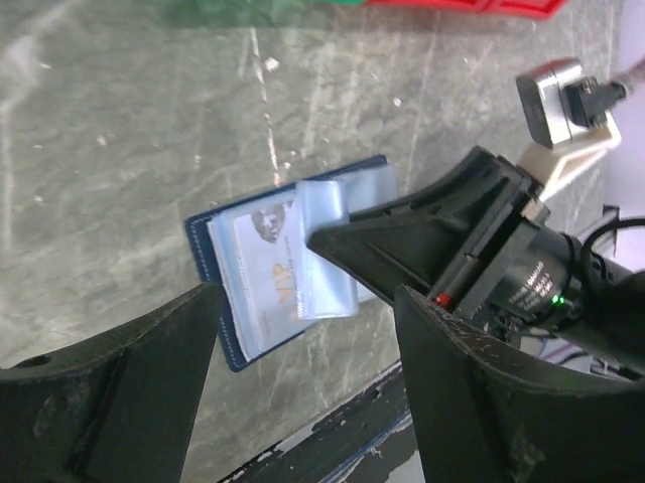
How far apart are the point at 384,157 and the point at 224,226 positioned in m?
0.14

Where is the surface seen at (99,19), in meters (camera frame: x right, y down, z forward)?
(-0.101, -0.102, 0.177)

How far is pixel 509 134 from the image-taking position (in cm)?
41.3

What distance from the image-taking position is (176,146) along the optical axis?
20.8cm

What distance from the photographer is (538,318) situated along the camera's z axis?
23.3 cm

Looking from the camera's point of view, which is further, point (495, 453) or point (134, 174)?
point (134, 174)

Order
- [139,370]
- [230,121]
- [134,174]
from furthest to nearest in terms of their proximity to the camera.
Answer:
[230,121], [134,174], [139,370]

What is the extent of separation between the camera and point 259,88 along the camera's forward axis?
0.23 meters

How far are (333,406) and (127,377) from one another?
10.30 inches

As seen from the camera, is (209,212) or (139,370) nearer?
(139,370)

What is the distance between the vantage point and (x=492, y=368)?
0.07 meters

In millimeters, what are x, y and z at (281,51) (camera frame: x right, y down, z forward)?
(-24, -116, 236)

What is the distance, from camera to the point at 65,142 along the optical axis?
177mm

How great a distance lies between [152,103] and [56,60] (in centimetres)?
4.2

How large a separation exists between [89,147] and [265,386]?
18.4cm

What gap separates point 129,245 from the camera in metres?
0.20

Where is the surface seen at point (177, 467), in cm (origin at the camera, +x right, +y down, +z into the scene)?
(-4.1, 6.3, 11.0)

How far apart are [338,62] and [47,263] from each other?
0.678 feet

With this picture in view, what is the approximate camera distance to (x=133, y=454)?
0.286 ft

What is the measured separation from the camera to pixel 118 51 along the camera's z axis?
18.4cm

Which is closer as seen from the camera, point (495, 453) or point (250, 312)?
point (495, 453)

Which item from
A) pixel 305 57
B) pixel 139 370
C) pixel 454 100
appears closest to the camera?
pixel 139 370

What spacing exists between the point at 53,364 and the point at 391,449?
0.36 metres
